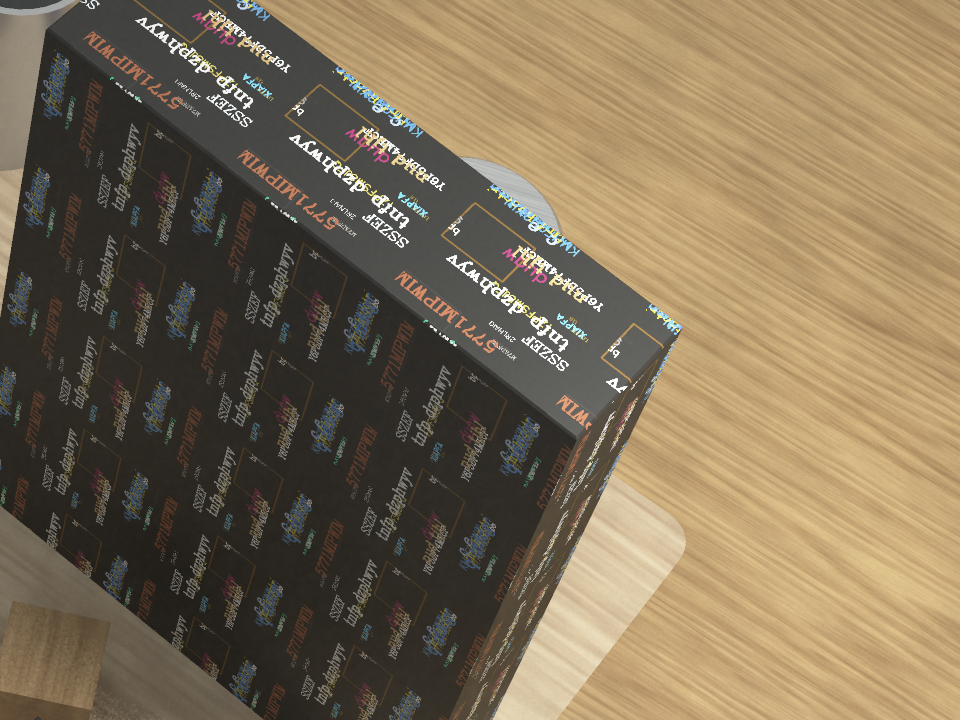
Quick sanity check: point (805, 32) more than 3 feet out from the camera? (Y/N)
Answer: Y
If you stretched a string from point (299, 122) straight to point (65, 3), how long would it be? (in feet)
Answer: 0.9 feet
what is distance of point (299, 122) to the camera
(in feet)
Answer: 3.4 feet
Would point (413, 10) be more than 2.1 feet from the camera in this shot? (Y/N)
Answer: Y
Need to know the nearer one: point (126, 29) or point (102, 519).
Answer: Point (126, 29)
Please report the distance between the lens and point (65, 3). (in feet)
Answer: 4.2 feet
